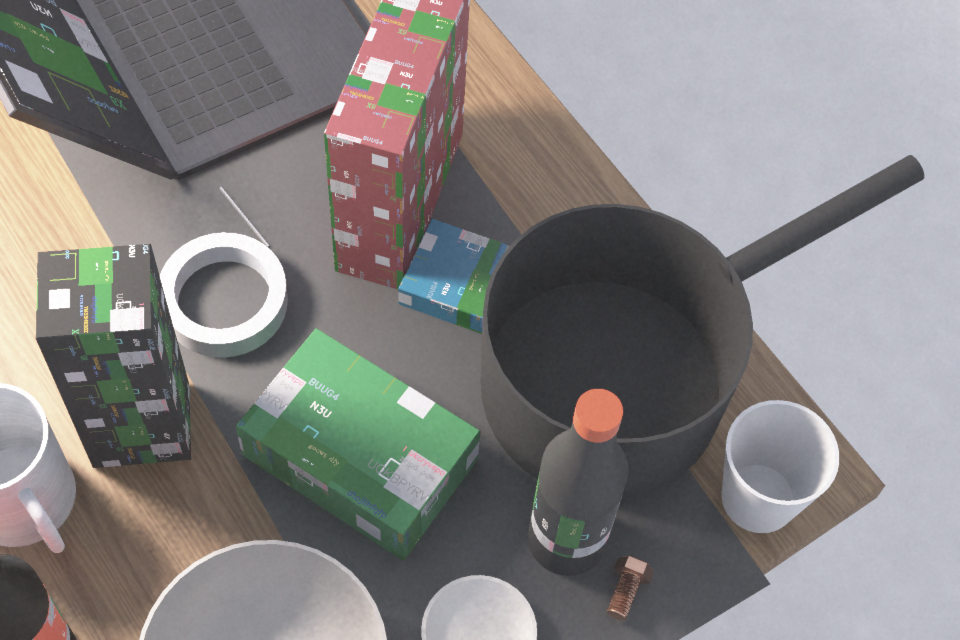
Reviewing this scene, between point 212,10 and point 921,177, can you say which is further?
point 212,10

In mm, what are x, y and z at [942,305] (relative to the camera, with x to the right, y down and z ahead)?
(677, -21, 2335)

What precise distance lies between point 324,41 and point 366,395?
1.226 ft

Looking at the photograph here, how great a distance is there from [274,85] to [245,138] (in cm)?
6.0

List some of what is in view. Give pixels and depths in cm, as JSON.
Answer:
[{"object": "cup", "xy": [776, 464], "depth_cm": 124.0}]

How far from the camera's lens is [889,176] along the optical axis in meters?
1.22

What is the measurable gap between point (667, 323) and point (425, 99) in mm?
289

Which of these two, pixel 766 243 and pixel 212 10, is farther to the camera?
pixel 212 10

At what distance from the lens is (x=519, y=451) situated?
1220 mm

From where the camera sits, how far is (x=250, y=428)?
118.8 cm

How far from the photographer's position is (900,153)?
2460mm

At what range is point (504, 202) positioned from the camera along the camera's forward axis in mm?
1357

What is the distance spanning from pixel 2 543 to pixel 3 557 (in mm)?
180

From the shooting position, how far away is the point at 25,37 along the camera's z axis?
1274 millimetres

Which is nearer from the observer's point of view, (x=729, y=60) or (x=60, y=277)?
(x=60, y=277)

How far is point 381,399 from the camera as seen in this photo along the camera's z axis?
1.20 m

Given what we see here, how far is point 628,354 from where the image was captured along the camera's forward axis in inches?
50.72

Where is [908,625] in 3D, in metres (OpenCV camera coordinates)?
(0.565, 0.403, 2.102)
